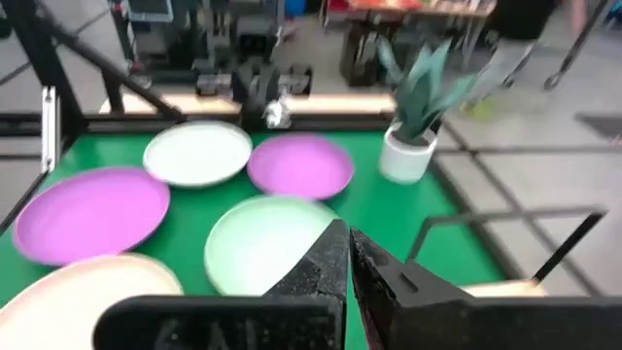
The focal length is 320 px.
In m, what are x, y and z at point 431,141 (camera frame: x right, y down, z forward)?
(0.227, -0.065, 0.590)

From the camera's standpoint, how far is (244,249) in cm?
45.4

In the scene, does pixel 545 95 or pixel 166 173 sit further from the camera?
pixel 545 95

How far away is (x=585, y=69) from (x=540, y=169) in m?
2.64

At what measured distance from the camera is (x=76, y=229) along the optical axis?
0.46 metres

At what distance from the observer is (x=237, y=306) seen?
3.5 cm

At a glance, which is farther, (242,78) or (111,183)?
(111,183)

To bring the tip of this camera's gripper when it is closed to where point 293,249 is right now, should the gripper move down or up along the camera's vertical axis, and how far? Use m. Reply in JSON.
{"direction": "down", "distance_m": 0.090}

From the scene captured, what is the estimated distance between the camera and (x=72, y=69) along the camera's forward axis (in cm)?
256.6

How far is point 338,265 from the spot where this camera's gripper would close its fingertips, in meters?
0.04

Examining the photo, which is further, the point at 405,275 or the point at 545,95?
the point at 545,95

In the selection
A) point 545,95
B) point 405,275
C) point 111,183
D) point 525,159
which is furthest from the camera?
point 545,95

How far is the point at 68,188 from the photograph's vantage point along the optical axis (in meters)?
0.50

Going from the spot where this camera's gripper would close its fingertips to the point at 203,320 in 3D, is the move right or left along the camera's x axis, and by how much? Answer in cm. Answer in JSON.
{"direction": "left", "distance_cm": 2.3}

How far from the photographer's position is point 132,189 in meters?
0.53

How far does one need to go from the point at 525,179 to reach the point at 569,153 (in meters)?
0.62

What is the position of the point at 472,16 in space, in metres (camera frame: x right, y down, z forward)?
(1.389, -1.378, 2.676)

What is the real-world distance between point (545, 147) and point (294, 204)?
252.3 cm

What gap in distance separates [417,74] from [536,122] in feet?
8.94

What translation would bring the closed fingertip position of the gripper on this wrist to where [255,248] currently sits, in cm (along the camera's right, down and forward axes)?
(-9.3, 8.7, 34.9)

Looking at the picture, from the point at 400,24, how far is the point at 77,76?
276.4 cm

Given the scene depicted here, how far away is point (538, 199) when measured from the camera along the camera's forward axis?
183.9 centimetres

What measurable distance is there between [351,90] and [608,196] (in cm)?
192.0

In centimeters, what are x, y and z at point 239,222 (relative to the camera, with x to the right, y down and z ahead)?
(-11.0, 7.0, 47.8)

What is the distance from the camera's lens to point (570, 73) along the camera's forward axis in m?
3.54

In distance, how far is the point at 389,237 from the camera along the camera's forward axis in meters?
0.50

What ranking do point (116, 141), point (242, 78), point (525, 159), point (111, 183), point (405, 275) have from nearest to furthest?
point (405, 275) → point (242, 78) → point (111, 183) → point (116, 141) → point (525, 159)
